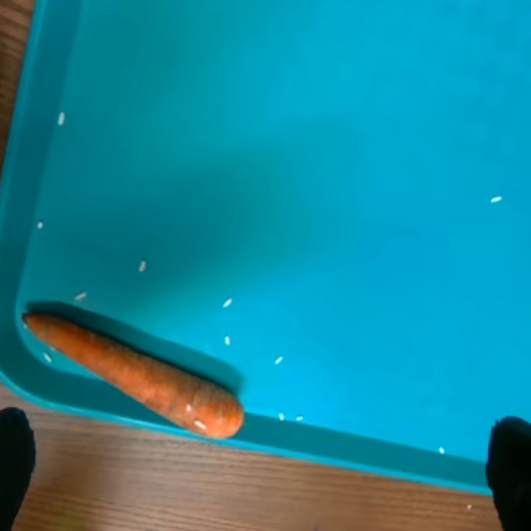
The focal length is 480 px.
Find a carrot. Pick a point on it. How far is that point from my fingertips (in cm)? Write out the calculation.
Where the fingertips would meet: pixel (257, 436), depth ≈ 9.5 cm
Carrot: pixel (188, 398), depth ≈ 25.7 cm
Forward = object depth - fingertip depth = 25.7 - 9.5 = 16.2 cm
Right of the fingertips ≈ -3.9 cm
Down from the fingertips ≈ 3.7 cm
Distance = √(forward² + right² + down²) = √(16.2² + (-3.9)² + 3.7²) = 17.1 cm
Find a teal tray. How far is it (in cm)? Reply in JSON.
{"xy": [427, 174], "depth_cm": 25.4}
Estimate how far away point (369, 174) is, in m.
0.25
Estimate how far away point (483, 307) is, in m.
0.29
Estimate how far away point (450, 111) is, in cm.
24.3
